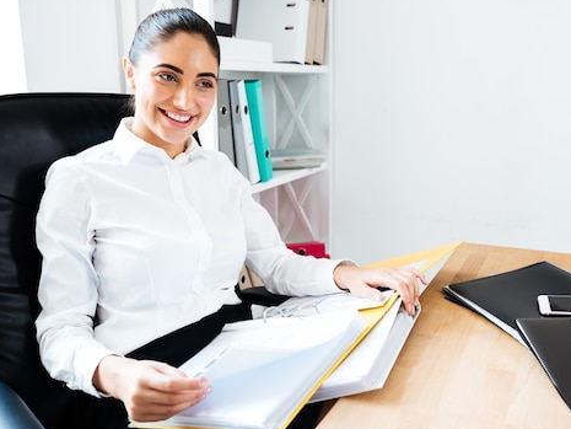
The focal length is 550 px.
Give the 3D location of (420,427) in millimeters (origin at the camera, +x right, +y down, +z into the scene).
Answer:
(145, 227, 576)

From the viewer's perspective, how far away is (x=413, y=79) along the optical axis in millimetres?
2029

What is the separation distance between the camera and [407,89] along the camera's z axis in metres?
2.05

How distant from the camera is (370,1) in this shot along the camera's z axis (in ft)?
6.73

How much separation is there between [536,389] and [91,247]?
666mm

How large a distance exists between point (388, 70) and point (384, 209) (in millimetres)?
550

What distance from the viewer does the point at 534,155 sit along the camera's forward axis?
187 centimetres

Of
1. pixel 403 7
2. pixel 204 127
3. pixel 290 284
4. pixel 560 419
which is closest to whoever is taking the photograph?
pixel 560 419

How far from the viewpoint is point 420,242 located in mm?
2150

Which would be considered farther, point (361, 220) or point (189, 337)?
point (361, 220)

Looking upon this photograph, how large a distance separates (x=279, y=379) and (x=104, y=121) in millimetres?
600

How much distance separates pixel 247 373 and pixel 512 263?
2.18 ft

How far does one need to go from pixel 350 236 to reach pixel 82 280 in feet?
5.19

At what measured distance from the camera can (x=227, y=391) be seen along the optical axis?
0.63 metres

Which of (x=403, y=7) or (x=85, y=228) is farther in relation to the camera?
(x=403, y=7)

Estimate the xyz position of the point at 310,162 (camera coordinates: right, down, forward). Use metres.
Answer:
(0.09, -0.20, 2.07)

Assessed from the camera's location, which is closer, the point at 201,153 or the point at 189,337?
the point at 189,337

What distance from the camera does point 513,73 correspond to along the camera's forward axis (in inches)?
72.8

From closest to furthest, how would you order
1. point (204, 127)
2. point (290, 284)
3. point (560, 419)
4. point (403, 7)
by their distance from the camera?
point (560, 419)
point (290, 284)
point (204, 127)
point (403, 7)

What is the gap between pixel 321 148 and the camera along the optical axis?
222cm

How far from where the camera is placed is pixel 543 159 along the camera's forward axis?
1860mm

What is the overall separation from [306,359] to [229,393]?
4.1 inches

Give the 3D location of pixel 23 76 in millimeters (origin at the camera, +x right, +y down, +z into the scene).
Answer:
(-581, -307, 1257)
